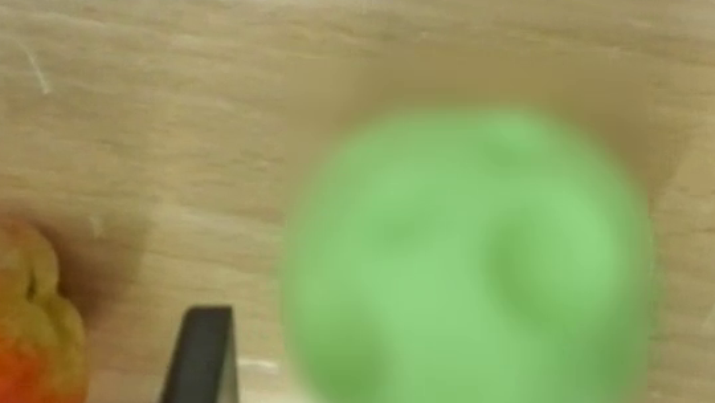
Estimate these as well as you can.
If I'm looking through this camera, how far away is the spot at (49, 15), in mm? 198 mm.
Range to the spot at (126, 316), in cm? 22 cm.
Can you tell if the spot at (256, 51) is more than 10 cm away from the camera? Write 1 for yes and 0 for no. 1
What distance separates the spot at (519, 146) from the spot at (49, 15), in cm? 10 cm.
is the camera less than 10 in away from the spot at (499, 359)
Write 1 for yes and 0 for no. 1
